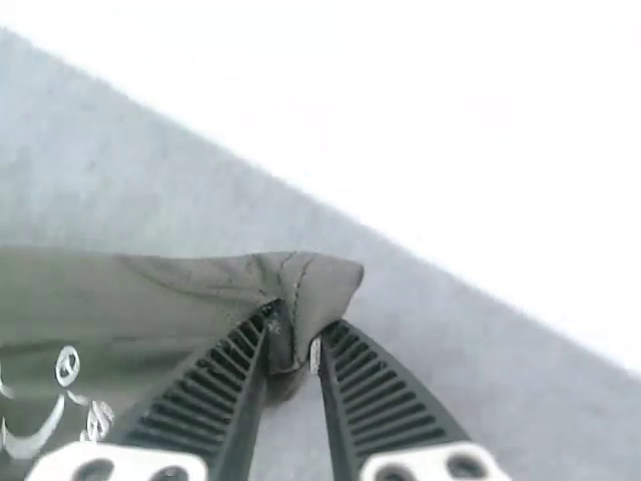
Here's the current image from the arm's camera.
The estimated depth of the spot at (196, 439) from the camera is 8.1 cm.
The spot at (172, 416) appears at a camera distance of 8.6 cm.
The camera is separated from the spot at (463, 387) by 41.1 cm.
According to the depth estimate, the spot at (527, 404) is 41.8 cm from the camera.
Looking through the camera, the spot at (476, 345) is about 43.7 cm away.
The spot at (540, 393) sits 42.6 cm from the camera.
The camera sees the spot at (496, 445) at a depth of 38.9 cm.
